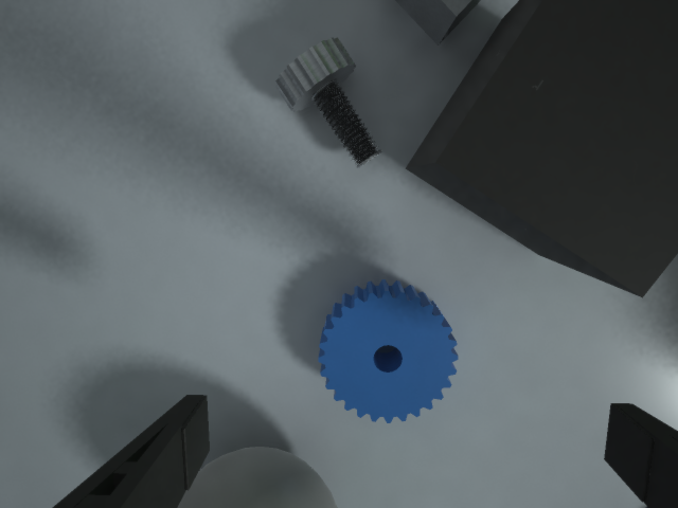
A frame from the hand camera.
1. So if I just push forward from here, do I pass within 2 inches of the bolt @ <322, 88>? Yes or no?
no
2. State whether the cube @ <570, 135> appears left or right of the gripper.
right
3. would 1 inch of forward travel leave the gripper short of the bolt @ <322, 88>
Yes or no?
yes
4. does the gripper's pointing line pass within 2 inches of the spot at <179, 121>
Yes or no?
no
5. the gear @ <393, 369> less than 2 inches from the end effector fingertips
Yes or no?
yes
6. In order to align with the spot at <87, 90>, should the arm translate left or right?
left
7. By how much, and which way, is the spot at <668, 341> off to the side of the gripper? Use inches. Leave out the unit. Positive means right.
4.0
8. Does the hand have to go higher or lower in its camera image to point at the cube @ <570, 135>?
up
